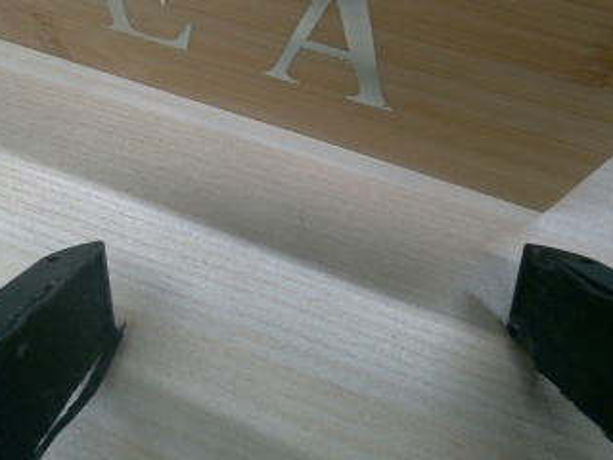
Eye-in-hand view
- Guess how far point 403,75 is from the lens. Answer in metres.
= 0.095
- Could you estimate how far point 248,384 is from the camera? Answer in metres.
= 0.089
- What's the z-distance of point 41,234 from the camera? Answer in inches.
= 4.0
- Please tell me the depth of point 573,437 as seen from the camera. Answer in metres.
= 0.090
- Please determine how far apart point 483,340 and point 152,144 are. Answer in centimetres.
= 10.0
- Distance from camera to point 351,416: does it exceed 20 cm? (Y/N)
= N
